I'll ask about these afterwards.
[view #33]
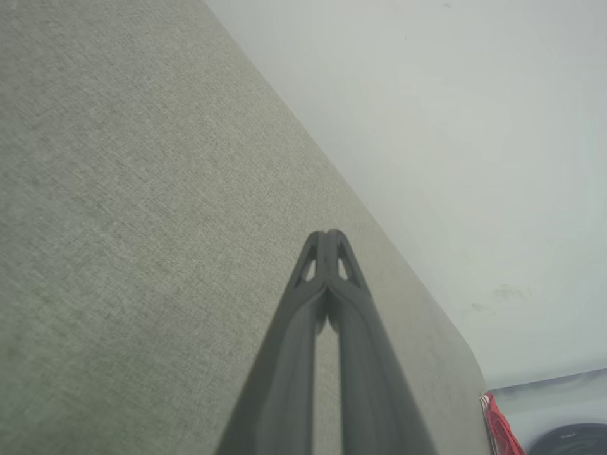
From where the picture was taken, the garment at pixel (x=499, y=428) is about 48.8 cm away.
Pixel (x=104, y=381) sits 14.4 cm from the camera.
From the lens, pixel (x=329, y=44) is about 54.8 cm away.
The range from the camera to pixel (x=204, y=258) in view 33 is 20.3 cm.
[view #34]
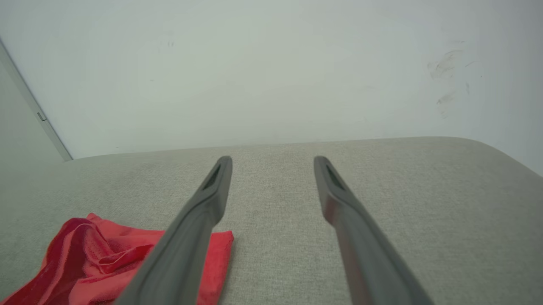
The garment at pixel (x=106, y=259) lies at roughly 19.2 cm from the camera.
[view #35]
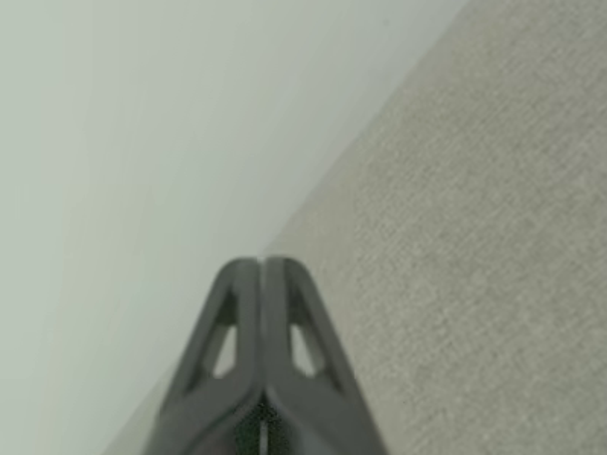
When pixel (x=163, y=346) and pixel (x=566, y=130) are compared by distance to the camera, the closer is pixel (x=566, y=130).
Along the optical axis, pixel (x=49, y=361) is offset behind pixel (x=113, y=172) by 13.4 cm.
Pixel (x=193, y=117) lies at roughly 67.3 cm from the camera.
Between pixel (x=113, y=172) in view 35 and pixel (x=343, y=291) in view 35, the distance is 40.8 cm.
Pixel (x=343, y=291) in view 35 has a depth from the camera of 35.8 cm.
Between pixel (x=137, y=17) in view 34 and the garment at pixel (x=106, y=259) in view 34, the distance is 67.5 cm.
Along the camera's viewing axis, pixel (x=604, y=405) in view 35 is 20.3 cm out.
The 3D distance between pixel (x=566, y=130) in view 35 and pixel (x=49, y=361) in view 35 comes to 71.1 cm.
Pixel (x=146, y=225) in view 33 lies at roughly 18.3 cm from the camera.
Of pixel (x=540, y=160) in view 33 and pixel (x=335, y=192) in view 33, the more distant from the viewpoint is pixel (x=540, y=160) in view 33.
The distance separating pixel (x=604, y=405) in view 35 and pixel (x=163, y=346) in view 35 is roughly 67.0 cm.
